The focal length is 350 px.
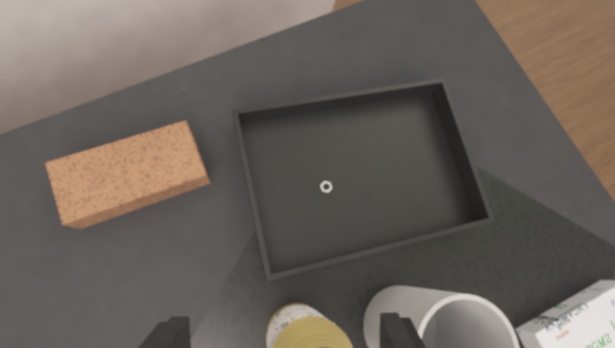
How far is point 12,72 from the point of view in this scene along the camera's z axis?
0.497 metres

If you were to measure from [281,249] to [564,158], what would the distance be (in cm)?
32.2

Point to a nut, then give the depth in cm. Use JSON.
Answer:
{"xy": [325, 191], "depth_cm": 32.2}

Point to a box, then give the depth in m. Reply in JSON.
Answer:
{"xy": [126, 174], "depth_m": 0.280}

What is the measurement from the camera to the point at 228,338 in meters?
0.289

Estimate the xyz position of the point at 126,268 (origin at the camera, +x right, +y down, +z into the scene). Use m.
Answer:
(-0.146, 0.077, 0.291)

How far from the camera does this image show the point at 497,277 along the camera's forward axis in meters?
0.333

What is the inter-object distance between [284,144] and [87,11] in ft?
1.134

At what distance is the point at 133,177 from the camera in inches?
11.03

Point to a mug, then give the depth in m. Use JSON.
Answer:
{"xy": [455, 339], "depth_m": 0.279}

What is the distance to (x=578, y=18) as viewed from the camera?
1318 millimetres

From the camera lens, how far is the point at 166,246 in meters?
0.300

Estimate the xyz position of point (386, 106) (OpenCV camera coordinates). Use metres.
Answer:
(0.081, -0.069, 0.359)

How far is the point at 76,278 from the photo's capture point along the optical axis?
0.934ft

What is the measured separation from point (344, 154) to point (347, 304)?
13.6 centimetres

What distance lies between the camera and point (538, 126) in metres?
0.384
